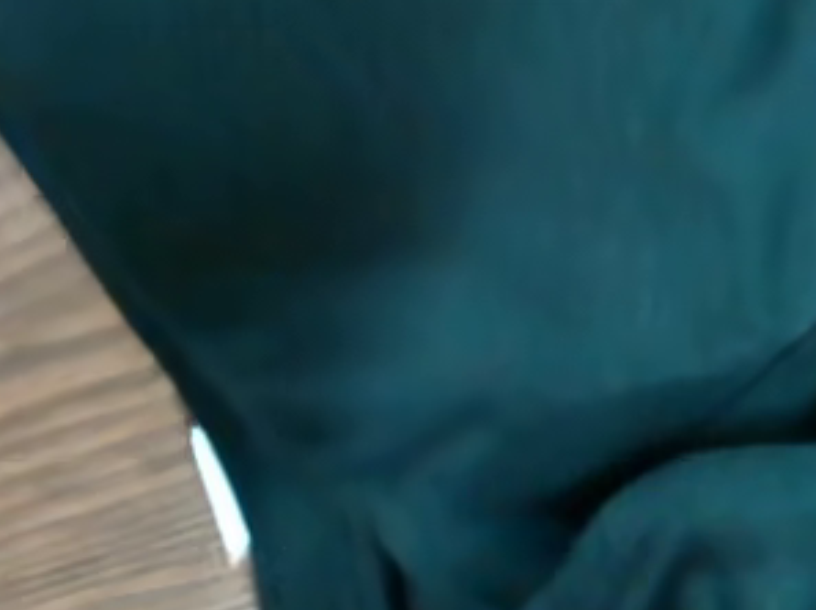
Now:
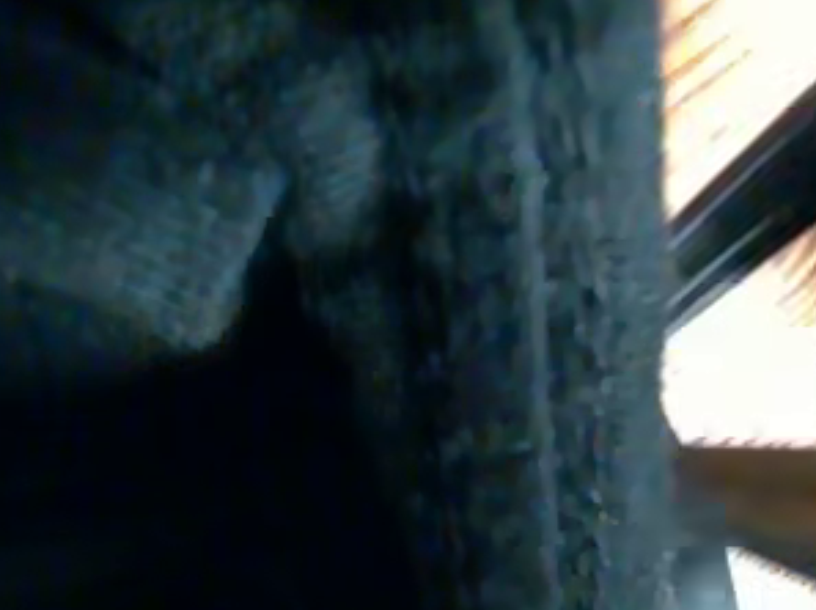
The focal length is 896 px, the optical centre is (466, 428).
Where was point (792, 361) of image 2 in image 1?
out of view
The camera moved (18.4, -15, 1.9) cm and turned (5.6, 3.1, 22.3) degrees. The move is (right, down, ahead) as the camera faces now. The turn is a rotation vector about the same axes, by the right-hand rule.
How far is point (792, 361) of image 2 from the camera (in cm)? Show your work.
In image 1: out of view, so can't triangulate
Depth by eye ≈ 20.1 cm
